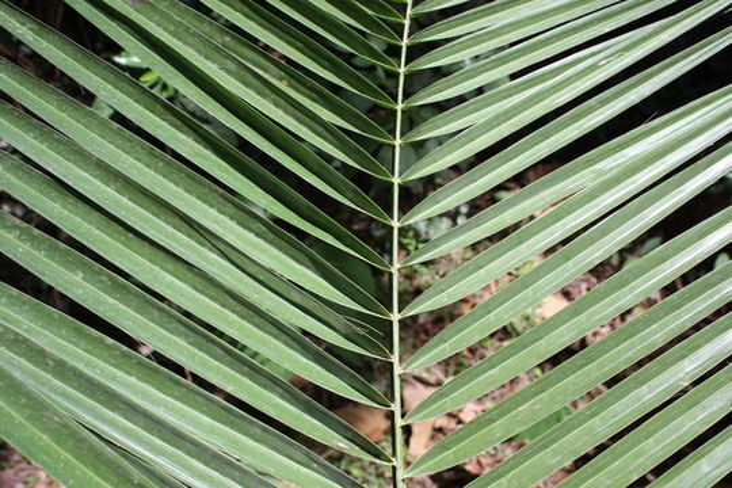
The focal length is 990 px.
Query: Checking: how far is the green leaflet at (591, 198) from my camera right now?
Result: 0.763 metres.
